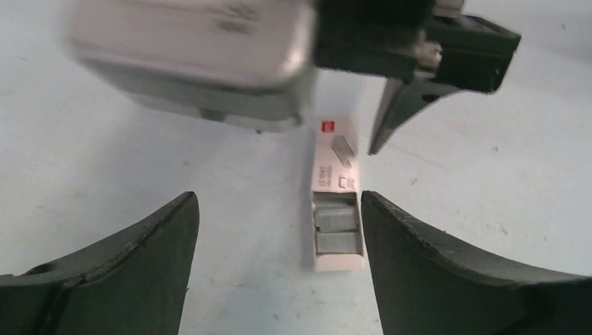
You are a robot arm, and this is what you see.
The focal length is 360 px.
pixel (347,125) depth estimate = 236 millimeters.
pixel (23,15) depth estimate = 342 millimeters.
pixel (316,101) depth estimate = 272 millimeters.
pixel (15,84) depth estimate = 298 millimeters.
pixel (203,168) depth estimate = 251 millimeters.
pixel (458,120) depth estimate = 262 millimeters.
